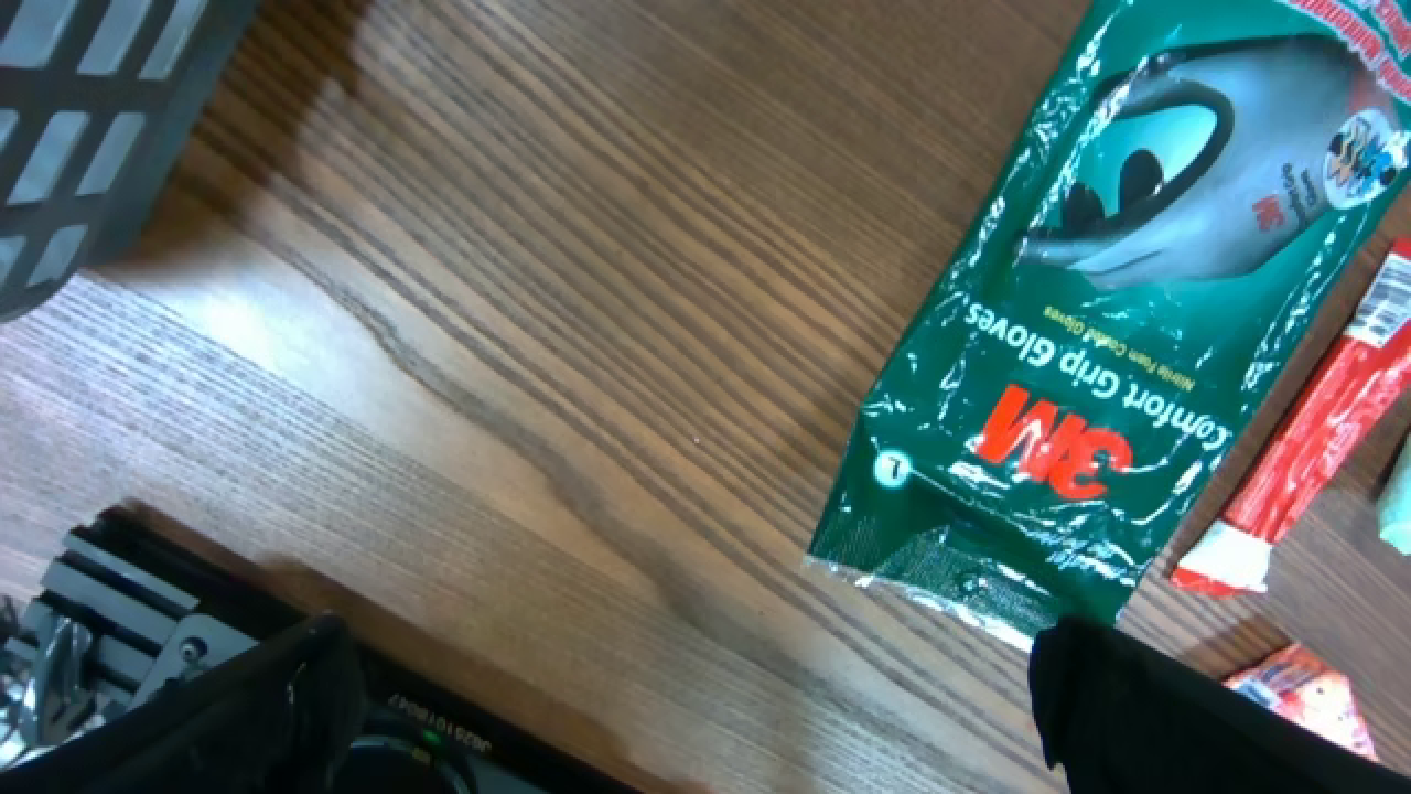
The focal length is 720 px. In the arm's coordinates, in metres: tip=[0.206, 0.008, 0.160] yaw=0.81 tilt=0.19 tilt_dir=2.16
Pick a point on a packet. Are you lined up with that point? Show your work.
Packet: at (1359, 382)
Going straight down, the gripper lands at: (684, 363)
Gap right in the picture ≈ 0.256 m
Gap up in the picture ≈ -0.006 m
Picture right, in the arm's axes = (cos(yaw), sin(yaw)) = (cos(0.81), sin(0.81)) = (0.689, 0.724)
Picture up, in the arm's axes = (-sin(yaw), cos(yaw)) = (-0.724, 0.689)
Move = gap right × picture right + gap up × picture up = 0.256 × (0.689, 0.724) + (-0.006) × (-0.724, 0.689) = (0.181, 0.181) m
Goal = tip + move = (0.206, 0.008) + (0.181, 0.181) = (0.387, 0.189) m
Length of the move = √(0.181² + 0.181²) = 0.256 m
Lined up (within 0.02 m)? 0.256 ≥ 0.02, so no
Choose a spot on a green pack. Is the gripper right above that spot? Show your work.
Green pack: at (1187, 201)
Going straight down, the gripper lands at: (684, 363)
Gap right in the picture ≈ 0.168 m
Gap up in the picture ≈ 0.060 m
Picture right, in the arm's axes = (cos(yaw), sin(yaw)) = (cos(0.81), sin(0.81)) = (0.689, 0.724)
Picture up, in the arm's axes = (-sin(yaw), cos(yaw)) = (-0.724, 0.689)
Move = gap right × picture right + gap up × picture up = 0.168 × (0.689, 0.724) + 0.060 × (-0.724, 0.689) = (0.072, 0.163) m
Goal = tip + move = (0.206, 0.008) + (0.072, 0.163) = (0.278, 0.171) m
Length of the move = √(0.072² + 0.163²) = 0.178 m
Lined up (within 0.02 m)? 0.178 ≥ 0.02, so no
